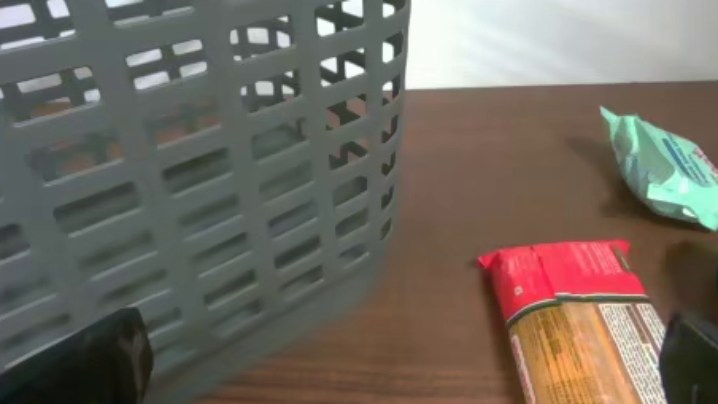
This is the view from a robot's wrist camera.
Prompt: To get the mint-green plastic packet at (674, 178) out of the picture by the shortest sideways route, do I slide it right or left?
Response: right

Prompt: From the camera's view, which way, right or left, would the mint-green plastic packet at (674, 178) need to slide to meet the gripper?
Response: left

